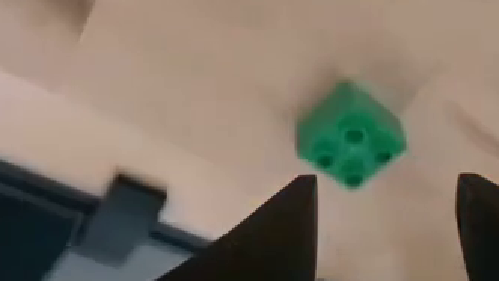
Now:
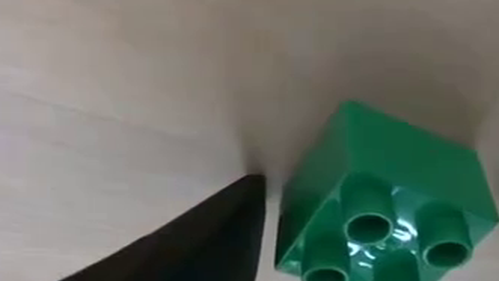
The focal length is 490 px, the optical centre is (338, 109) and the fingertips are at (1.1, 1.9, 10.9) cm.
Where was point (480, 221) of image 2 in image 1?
[399, 146]
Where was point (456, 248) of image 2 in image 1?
[387, 155]
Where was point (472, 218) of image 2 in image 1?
[397, 143]
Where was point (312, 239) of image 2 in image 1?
[318, 143]
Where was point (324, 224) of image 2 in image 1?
[325, 137]
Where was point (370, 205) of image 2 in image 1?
[358, 126]
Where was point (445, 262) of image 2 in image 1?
[381, 160]
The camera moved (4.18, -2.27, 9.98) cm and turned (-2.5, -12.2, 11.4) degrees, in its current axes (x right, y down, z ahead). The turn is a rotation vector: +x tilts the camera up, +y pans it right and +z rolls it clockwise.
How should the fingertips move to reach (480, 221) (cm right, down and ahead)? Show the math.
Match in image 1: (399, 146)
Lens distortion: small
Corrected for the turn = (399, 146) rotated by (2.5, 12.2, -11.4) degrees = (513, 102)
Parallax in y = 102 - 221 = -119 px
Pixels from centre = 102 - 109 = -7 px
Depth = (focal length * move down - pixels from centre * move ahead) / parallax = (490 * (-2.27) - (-7) * 9.98) / (-119) = (-1112.3 - (-69.86)) / (-119) = -1042.44 / (-119) = 8.8 cm
Right of the camera = (x - centre x) * depth / focal length = (480 - 338) * 8.8 / 490 = 2.6 cm
Down from the camera = (y - centre y) * depth / focal length = (221 - 109) * 8.8 / 490 = 2.0 cm
From the fingertips = (right, down, depth) - fingertips = (2.6, 2.0, 8.8) - (1.1, 1.9, 10.9) = (1.5, 0.1, -2.1) cm
If I closed now, would that point be between the fingertips? yes
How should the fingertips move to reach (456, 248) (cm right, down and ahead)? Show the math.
Match in image 1: (387, 155)
Lens distortion: small
Corrected for the turn = (387, 155) rotated by (2.5, 12.2, -11.4) degrees = (502, 113)
Parallax in y = 113 - 248 = -135 px
Pixels from centre = 113 - 109 = 4 px
Depth = (focal length * move down - pixels from centre * move ahead) / parallax = (490 * (-2.27) - 4 * 9.98) / (-135) = (-1112.3 - 39.92) / (-135) = -1152.22 / (-135) = 8.5 cm
Right of the camera = (x - centre x) * depth / focal length = (456 - 338) * 8.5 / 490 = 2.0 cm
Down from the camera = (y - centre y) * depth / focal length = (248 - 109) * 8.5 / 490 = 2.4 cm
From the fingertips = (right, down, depth) - fingertips = (2.0, 2.4, 8.5) - (1.1, 1.9, 10.9) = (0.9, 0.5, -2.4) cm
If I closed now, would that point be between the fingertips? yes
